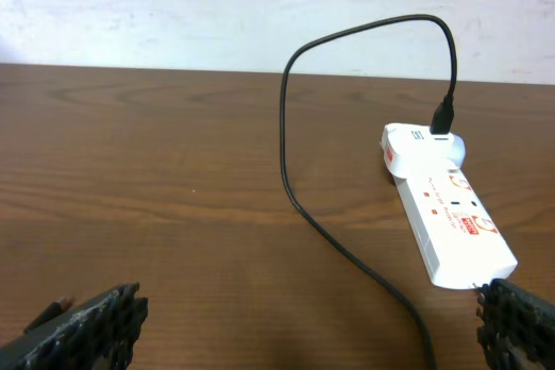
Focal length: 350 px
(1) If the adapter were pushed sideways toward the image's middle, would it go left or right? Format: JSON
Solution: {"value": "left"}
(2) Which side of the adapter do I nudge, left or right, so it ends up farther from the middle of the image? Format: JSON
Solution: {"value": "left"}
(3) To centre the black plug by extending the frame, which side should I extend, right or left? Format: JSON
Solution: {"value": "right"}
